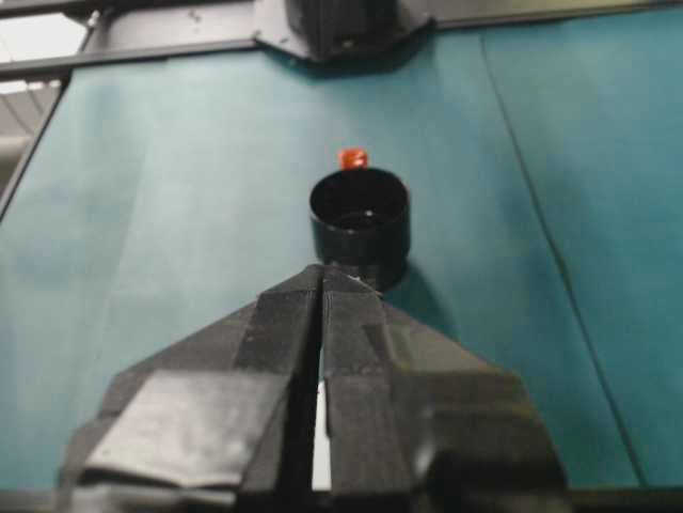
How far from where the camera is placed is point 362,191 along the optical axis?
0.514 meters

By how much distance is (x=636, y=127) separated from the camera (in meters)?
0.610

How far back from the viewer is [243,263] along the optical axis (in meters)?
0.524

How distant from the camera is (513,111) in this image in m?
0.645

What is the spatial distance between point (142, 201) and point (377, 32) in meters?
0.351

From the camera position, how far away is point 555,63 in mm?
706

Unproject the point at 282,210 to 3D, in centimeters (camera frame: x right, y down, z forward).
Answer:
(-6.1, -6.6, 56.6)

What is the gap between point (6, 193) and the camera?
2.033 feet

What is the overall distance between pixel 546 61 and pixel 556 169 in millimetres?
196

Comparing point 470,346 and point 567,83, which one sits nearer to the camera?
point 470,346

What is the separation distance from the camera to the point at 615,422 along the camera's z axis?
15.59 inches

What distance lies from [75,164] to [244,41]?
271 mm

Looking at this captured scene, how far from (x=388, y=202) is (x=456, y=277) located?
0.252ft

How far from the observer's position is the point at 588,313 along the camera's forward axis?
18.01 inches

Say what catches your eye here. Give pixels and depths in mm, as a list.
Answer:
- holder [360,218]: 533 mm

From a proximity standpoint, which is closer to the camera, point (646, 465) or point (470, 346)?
point (646, 465)

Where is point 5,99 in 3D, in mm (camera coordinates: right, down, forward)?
(-420, -227, 796)

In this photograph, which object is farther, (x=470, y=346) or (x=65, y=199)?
(x=65, y=199)
